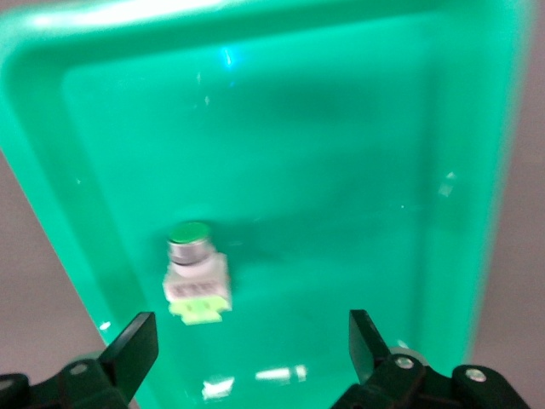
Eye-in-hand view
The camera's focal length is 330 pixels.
The spot at pixel (423, 360) is more remote from the camera than the green tray at (341, 128) by 0.090 meters.
From the viewpoint of this photo, the green cap at (189, 233) is 0.213 meters away.
Taking depth into account, the spot at pixel (318, 21) and the green tray at (341, 128) are 0.061 meters apart.
In this photo, of the spot at pixel (318, 21) and the spot at pixel (133, 258), the more distant one is the spot at pixel (133, 258).
The estimated depth of the spot at pixel (96, 29) from the camera is 0.154 meters.
Along the camera's viewing axis, the spot at pixel (476, 66) is 0.173 meters out.
The actual distance between the green cap at (189, 233) and the spot at pixel (77, 168) is close to 0.077 meters.
The spot at pixel (217, 175) lies at roughly 0.210 meters from the camera.
